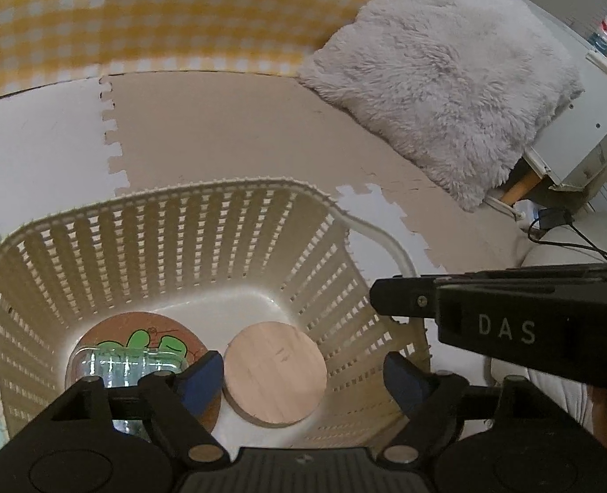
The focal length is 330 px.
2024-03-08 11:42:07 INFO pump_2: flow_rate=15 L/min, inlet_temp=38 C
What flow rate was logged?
15 L/min

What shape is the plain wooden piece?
Round and flat

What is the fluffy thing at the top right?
It is a shaggy, pale grey cushion.

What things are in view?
Basket, two round discs, clear ridged plastic item, fluffy pillow, checked cloth, floor mats, cables, black gripper

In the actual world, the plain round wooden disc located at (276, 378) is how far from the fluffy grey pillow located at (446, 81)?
Approximately 42.0 centimeters.

